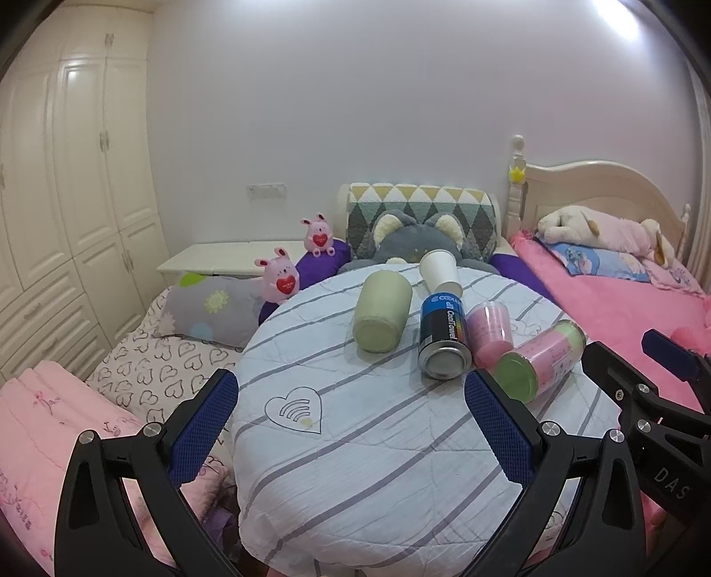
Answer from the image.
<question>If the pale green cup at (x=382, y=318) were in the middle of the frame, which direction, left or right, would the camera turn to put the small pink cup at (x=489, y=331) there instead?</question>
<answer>right</answer>
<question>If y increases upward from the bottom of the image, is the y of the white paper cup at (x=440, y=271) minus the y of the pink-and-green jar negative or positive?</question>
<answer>positive</answer>
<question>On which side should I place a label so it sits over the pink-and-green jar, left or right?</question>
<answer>right</answer>
